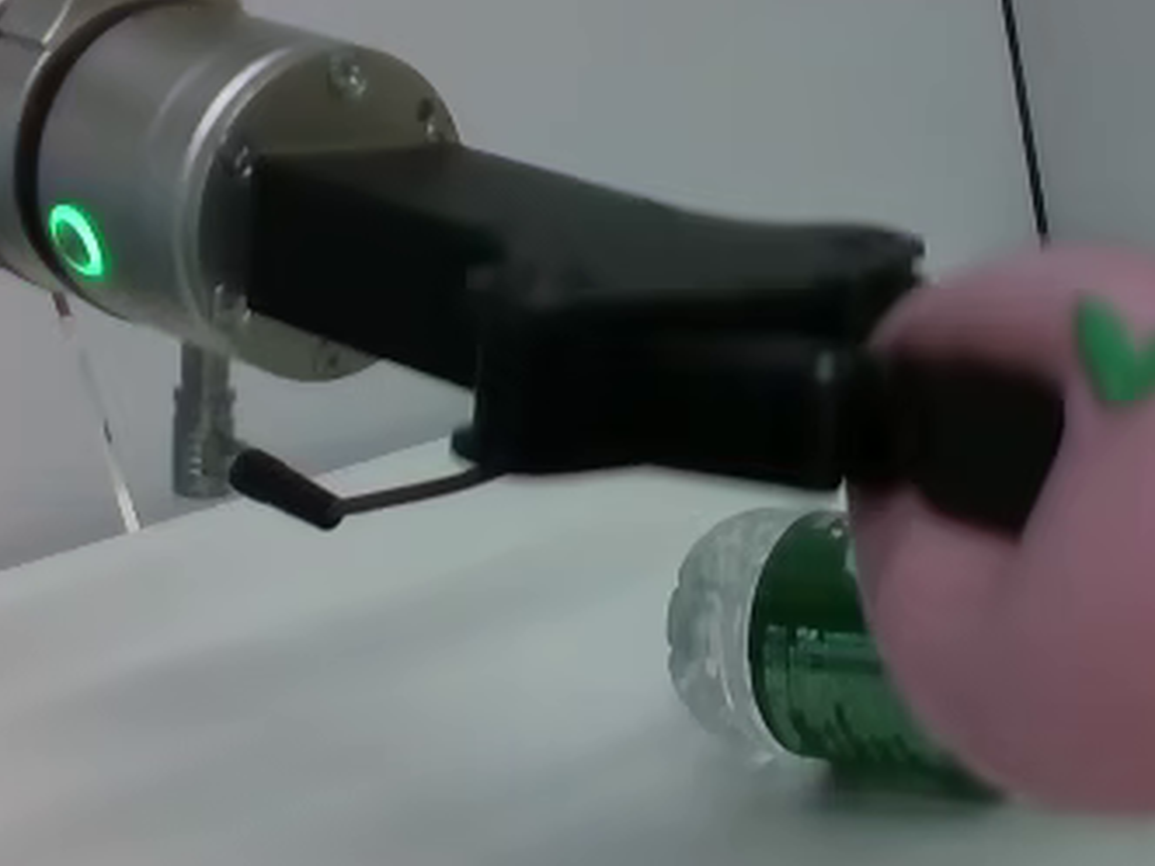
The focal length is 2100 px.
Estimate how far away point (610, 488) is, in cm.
74.7
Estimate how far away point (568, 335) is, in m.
0.294
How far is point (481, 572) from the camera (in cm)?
68.8
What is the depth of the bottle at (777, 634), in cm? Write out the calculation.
Real size ≈ 7.3 cm
Edges: (718, 526), (863, 792)
Size in pixels = √((863 − 718)² + (792 − 526)²) = 303 px
Depth = focal length × real size ÷ size in pixels = 2100 × 7.3 ÷ 303 = 50.6 cm
